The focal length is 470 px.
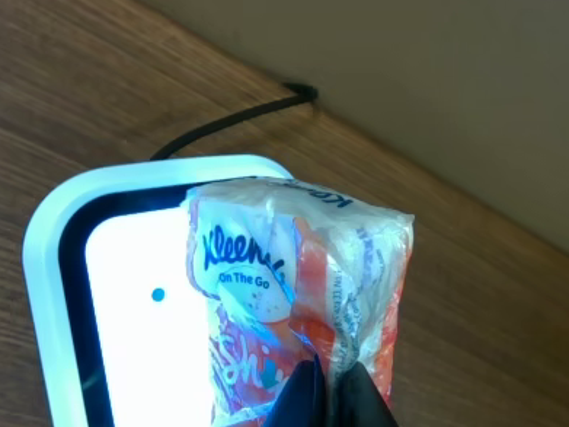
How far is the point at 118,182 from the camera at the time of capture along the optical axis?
13.5cm

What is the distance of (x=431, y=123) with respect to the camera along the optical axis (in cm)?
28.9

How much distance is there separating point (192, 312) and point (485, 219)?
272mm

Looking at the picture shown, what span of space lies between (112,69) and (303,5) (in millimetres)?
100

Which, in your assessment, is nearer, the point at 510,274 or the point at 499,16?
the point at 499,16

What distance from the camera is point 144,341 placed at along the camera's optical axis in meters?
0.140

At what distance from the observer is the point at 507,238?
0.354 meters

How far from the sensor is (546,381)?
33.1 centimetres

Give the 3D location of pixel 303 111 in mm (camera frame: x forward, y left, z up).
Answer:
(292, -12, 63)

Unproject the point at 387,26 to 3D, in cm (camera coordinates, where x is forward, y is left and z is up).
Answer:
(23.5, -5.3, 9.5)

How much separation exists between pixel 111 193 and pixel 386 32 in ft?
0.552

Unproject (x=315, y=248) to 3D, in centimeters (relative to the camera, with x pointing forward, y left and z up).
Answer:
(8.9, -0.6, -0.7)

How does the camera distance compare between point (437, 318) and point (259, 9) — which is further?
point (437, 318)

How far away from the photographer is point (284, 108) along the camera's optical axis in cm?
28.4

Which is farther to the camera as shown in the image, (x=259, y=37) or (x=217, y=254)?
(x=259, y=37)

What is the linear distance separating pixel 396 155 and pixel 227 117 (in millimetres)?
122

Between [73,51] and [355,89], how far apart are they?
0.150 metres

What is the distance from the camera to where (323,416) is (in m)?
0.078

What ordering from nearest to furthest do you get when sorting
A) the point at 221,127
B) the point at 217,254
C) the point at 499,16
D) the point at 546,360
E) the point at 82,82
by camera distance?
the point at 217,254, the point at 499,16, the point at 82,82, the point at 221,127, the point at 546,360

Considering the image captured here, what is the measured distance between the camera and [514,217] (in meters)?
0.360

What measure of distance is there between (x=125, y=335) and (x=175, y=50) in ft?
0.574

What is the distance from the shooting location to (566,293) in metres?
0.373

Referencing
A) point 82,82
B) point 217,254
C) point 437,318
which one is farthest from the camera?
point 437,318
